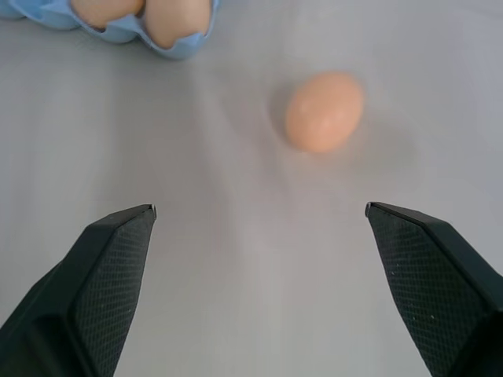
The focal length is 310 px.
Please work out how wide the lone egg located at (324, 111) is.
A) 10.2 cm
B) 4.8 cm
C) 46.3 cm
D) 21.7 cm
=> B
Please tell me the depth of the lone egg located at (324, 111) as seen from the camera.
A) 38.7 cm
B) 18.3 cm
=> B
